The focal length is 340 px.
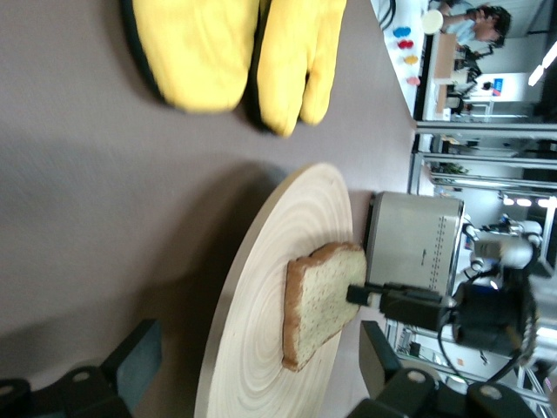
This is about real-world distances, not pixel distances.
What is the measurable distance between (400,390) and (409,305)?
11.37 inches

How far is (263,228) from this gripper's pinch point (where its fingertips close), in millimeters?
65

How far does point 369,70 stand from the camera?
577 mm

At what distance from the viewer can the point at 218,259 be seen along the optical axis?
0.787ft

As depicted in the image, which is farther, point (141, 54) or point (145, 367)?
point (141, 54)

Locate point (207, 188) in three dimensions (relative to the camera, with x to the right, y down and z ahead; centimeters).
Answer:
(-4.8, -1.6, 22.0)

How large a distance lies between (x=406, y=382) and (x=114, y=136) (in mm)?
152

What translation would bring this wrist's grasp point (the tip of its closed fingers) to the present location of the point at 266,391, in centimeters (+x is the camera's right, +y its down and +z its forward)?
(-0.3, 9.8, 13.6)

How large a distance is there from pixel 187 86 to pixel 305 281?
195 millimetres

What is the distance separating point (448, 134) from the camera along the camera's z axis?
1.248 meters

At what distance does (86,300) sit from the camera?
149 mm

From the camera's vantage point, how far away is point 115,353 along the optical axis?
11.9 cm

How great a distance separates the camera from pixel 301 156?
1.154 ft

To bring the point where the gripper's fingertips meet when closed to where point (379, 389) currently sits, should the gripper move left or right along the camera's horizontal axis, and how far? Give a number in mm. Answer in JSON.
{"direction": "right", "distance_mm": 44}

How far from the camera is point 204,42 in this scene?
0.174 metres

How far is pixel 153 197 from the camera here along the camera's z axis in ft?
0.584

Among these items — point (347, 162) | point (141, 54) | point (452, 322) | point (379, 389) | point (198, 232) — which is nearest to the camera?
point (379, 389)

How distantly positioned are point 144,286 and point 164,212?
4.1 cm

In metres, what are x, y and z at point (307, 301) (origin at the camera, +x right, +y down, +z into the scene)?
(0.024, 0.083, 0.314)

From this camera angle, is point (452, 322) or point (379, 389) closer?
point (379, 389)

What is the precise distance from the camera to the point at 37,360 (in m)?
0.135

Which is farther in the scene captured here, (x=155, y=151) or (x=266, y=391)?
(x=266, y=391)

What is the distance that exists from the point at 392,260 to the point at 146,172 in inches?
23.91

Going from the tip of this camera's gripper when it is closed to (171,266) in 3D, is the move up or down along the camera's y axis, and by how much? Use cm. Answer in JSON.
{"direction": "up", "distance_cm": 3.1}

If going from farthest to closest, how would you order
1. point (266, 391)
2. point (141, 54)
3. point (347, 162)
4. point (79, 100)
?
point (347, 162), point (266, 391), point (141, 54), point (79, 100)

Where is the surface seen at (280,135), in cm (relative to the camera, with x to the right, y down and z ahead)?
(-0.1, -6.3, 27.7)

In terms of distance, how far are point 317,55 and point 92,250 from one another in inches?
10.09
